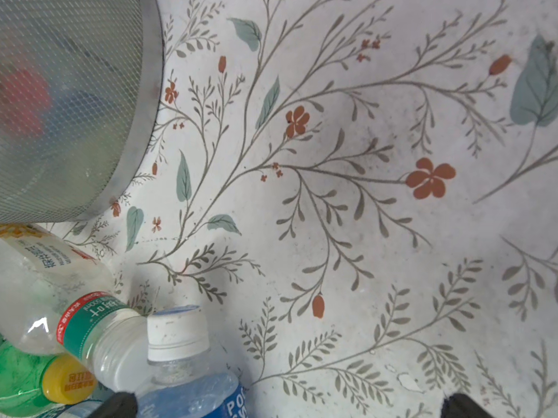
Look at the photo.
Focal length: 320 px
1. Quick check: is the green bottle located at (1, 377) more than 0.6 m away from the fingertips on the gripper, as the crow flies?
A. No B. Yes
A
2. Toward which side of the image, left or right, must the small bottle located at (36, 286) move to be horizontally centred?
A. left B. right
B
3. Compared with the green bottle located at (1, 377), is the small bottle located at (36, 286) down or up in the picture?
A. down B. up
B
